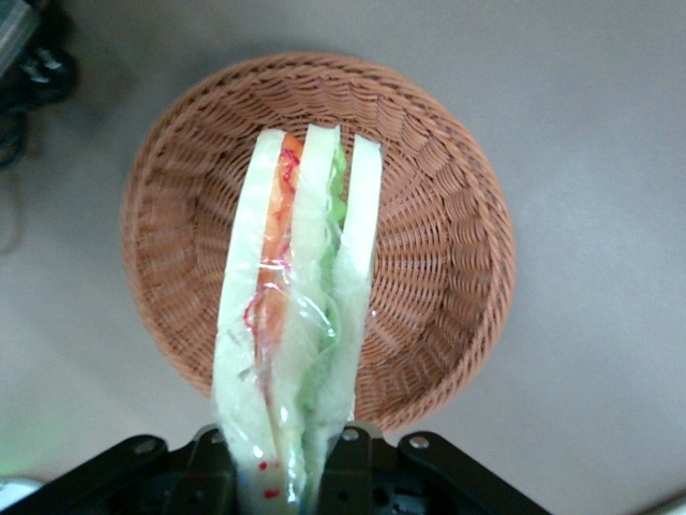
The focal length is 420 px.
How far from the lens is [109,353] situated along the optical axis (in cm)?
42.5

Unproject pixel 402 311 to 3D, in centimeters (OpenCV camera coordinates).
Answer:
(4.7, 4.1, 34.7)

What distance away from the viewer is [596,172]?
30.2cm

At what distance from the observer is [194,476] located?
92mm

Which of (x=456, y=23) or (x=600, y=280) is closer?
(x=456, y=23)

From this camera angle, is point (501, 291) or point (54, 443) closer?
point (501, 291)

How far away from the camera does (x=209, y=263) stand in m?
0.363

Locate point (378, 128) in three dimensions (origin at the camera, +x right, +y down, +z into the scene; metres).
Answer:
(0.024, -0.098, 0.302)

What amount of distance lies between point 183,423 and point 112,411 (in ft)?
0.274

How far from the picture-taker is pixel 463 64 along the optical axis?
11.62 inches

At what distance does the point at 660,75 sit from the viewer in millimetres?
279

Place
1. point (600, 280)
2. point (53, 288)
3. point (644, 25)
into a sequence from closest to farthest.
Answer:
point (644, 25)
point (600, 280)
point (53, 288)

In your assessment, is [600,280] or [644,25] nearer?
[644,25]

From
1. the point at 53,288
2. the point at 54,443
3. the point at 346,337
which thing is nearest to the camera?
the point at 346,337

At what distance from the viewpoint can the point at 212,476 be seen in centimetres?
9.4

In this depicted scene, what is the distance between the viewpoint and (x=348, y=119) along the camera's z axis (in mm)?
309

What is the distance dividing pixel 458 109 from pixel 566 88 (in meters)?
0.074

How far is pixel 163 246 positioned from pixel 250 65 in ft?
0.527

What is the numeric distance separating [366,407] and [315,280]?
0.821 ft

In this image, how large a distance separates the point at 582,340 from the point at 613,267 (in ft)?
0.214

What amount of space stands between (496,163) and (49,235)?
1.336 ft

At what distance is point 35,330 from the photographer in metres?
0.431

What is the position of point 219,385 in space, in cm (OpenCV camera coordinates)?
(-3.4, 3.3, 11.2)
